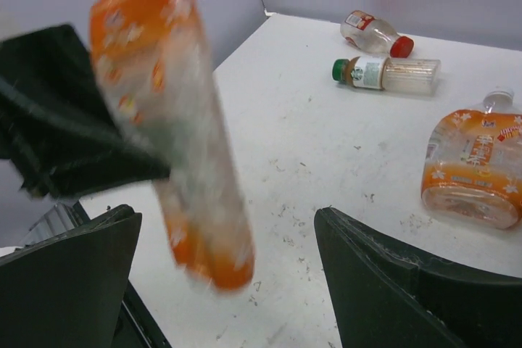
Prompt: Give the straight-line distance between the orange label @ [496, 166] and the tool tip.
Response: 36.9 cm

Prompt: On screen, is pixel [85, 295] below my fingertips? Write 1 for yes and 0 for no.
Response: 1

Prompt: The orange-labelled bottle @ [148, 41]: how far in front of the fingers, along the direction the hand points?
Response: 6.2 cm

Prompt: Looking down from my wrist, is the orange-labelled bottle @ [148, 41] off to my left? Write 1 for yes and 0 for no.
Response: 1

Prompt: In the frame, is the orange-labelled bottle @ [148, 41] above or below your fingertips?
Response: above

